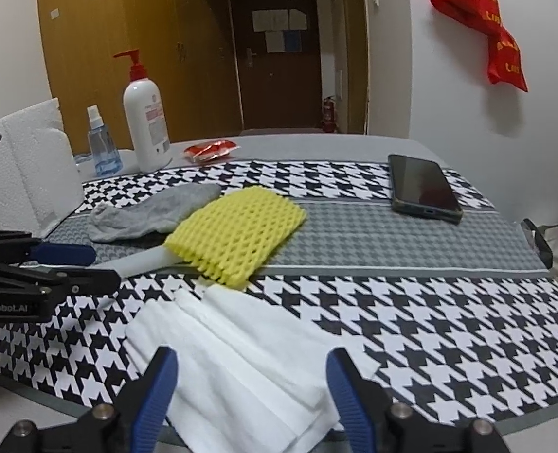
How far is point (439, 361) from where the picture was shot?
140mm

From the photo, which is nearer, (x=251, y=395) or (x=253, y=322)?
(x=251, y=395)

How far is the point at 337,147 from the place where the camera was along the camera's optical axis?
1.549ft

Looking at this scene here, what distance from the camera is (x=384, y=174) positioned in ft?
1.220

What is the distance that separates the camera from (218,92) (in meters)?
2.751

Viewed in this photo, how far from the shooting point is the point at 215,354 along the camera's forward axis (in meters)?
0.136

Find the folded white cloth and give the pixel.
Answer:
[236,382]

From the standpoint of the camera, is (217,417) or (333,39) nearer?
(217,417)

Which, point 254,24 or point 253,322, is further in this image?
point 254,24

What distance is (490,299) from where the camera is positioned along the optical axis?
17.8 centimetres

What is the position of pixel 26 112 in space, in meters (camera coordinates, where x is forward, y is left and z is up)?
(0.236, 0.284, 0.152)

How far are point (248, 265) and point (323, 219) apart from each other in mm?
103

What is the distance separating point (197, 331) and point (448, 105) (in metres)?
1.410

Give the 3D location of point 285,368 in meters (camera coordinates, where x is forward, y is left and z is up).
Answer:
(0.141, -0.004, -0.073)

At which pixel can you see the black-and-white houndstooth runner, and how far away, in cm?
(421,314), 17.1 cm

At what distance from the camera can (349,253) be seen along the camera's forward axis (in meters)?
0.228

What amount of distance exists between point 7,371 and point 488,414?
31.1 cm

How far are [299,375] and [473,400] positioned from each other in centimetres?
10.1

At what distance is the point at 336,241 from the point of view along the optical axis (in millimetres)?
242
